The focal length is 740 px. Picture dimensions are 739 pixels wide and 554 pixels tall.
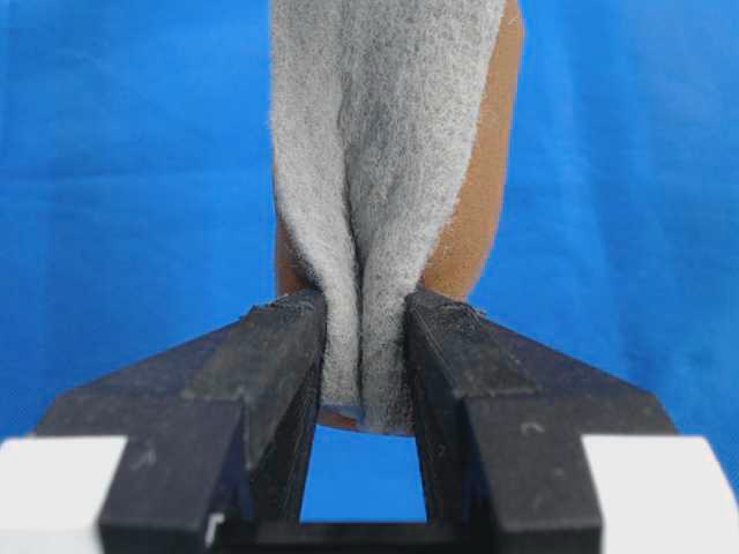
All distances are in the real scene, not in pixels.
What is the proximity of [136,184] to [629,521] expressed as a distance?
311 millimetres

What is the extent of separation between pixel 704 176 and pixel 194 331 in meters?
0.23

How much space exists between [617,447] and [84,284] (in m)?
0.29

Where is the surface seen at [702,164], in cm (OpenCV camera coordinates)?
(15.3, -4.8, 32.4)

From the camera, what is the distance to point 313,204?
0.14m

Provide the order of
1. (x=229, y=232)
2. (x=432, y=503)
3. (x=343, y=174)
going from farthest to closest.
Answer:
(x=229, y=232)
(x=343, y=174)
(x=432, y=503)

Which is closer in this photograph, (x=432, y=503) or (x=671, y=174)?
(x=432, y=503)

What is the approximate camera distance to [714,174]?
1.057ft

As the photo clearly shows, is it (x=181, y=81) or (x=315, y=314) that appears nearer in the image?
(x=315, y=314)

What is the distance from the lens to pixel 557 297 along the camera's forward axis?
30.9 centimetres

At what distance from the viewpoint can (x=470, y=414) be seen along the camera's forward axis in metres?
0.09

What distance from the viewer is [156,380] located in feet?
0.32

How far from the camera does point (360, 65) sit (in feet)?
0.44

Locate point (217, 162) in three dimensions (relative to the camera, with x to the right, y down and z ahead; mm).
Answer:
(-65, -52, 345)

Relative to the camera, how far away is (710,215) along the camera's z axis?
0.32 meters

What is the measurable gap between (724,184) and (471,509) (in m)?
0.29

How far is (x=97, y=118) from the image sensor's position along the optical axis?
0.36 metres

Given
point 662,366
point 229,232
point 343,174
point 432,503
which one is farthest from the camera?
point 229,232

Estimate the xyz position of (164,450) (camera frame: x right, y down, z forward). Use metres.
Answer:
(-0.021, 0.019, 0.079)

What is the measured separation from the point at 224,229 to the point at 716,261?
0.700 ft

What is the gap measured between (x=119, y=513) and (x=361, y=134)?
0.09m

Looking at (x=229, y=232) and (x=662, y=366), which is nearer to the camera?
(x=662, y=366)

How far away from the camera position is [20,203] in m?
0.34
